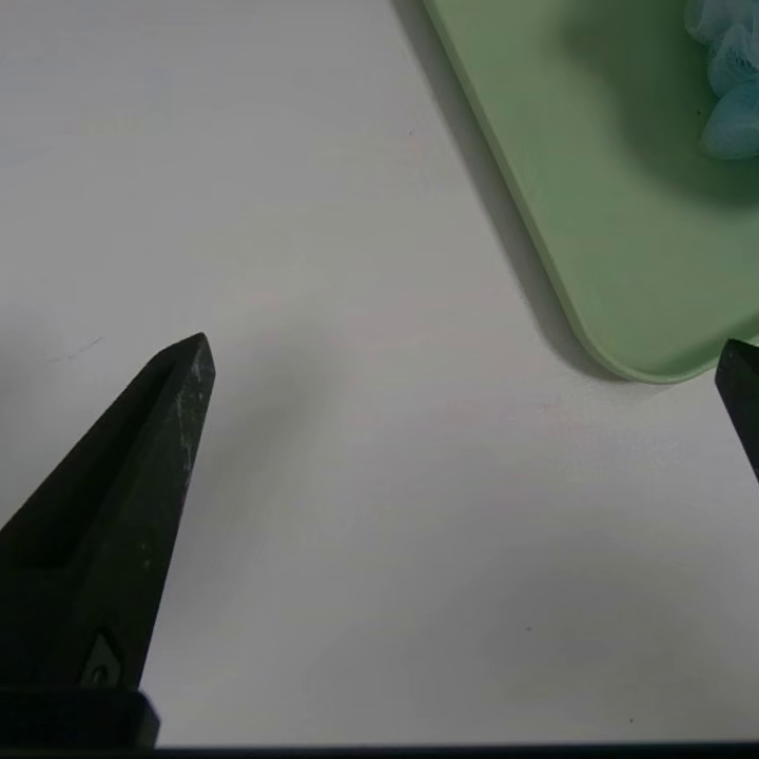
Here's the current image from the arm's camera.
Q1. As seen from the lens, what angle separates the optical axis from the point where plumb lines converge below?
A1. ~10 degrees.

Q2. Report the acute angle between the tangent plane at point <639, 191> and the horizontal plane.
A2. ~1 degree.

